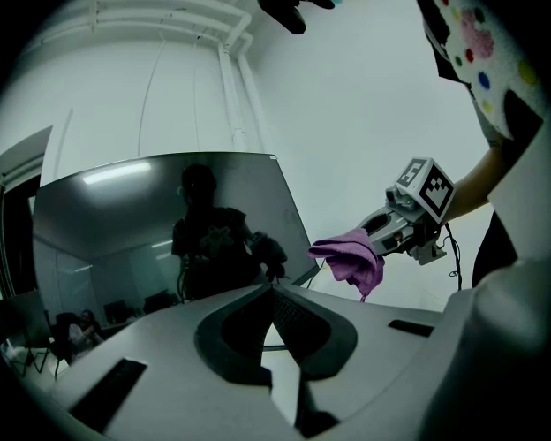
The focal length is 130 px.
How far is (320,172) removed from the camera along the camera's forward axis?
0.823m

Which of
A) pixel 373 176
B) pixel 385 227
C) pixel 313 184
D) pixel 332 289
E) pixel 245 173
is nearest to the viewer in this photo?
pixel 385 227

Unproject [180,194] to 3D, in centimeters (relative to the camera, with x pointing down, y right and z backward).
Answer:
(-4.7, -17.6, -21.6)

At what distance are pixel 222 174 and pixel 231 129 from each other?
633 millimetres

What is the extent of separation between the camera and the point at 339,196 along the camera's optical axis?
2.546 ft

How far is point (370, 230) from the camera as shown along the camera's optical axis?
0.222 meters

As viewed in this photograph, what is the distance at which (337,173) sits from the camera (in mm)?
754

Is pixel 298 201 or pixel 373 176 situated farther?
pixel 298 201

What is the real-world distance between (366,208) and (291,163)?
1.959ft

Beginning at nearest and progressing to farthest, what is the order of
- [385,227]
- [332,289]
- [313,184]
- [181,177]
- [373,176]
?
[385,227]
[181,177]
[332,289]
[373,176]
[313,184]

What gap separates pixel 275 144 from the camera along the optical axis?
0.946 meters

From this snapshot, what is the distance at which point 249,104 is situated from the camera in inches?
33.61

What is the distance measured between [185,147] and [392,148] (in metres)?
1.090

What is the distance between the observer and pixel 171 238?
0.626 ft

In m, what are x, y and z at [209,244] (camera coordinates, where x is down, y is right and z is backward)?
(0.043, -0.118, -0.225)

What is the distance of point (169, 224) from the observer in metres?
0.194

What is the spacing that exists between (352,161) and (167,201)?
0.867 m

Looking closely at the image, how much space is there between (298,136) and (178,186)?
0.909 metres

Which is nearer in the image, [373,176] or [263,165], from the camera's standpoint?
[263,165]

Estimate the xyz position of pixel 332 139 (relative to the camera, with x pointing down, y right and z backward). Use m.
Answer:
(-0.510, 0.358, -0.725)

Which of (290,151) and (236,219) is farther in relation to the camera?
(290,151)

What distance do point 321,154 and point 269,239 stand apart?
750mm

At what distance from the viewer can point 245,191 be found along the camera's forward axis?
0.297m
